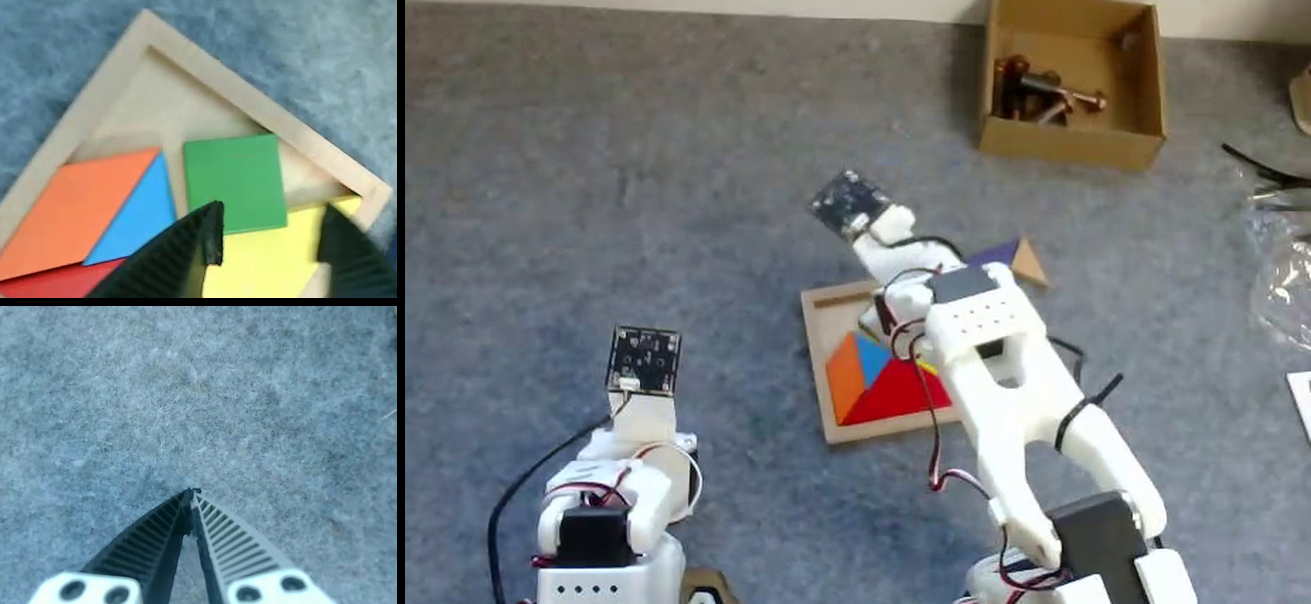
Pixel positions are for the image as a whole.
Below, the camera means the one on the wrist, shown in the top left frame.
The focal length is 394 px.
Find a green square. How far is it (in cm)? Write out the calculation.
Pixel: (235, 182)
Endpoints: (230, 138), (239, 232)
Span in the image = √((239 - 230)² + (232 - 138)²) = 94 px
Real span ≈ 3.6 cm
Distance from the camera = focal length · real span / span in the image = 394 · 3.6 / 94 = 15.1 cm
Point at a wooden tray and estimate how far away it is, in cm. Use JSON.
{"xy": [84, 110], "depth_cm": 14.1}
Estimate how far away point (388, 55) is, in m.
0.168
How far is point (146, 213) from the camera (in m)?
0.145
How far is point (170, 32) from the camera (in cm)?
14.4
